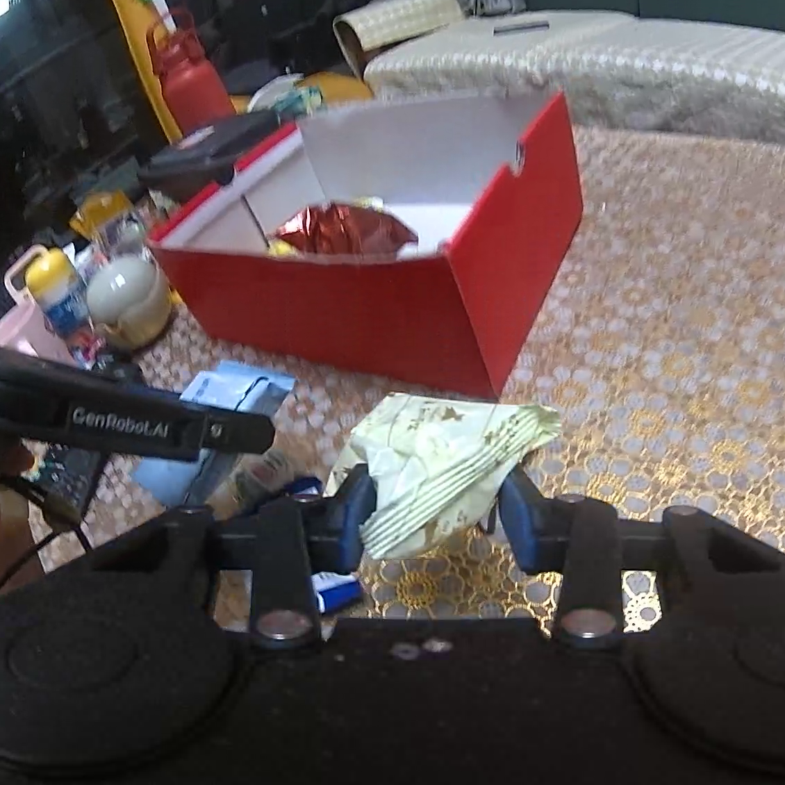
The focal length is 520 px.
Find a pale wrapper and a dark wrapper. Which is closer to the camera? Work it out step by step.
Pale wrapper: at (440, 460), depth ≈ 12.8 cm
Dark wrapper: at (331, 228), depth ≈ 39.6 cm
Comparison: 12.8 < 39.6
Closer: pale wrapper
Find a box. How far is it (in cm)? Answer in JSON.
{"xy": [520, 221], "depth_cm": 29.3}
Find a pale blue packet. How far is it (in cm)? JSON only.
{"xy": [246, 387], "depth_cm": 22.3}
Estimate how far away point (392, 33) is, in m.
1.443
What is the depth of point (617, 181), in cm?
43.7
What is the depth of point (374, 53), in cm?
146.3
